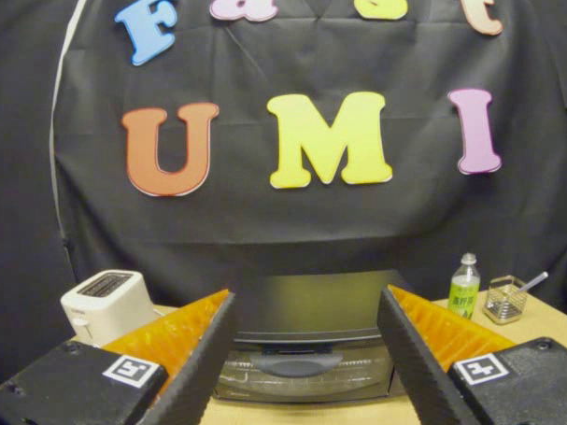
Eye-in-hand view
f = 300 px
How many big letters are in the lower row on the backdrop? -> Three letters
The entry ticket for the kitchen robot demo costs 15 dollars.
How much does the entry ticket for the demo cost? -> The entry ticket costs 15 dollars.
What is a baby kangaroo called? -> A joey
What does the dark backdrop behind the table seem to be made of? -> It seems to be made of black fabric.
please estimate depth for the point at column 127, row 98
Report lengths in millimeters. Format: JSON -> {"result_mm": 838}
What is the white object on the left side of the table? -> A pop-up toaster
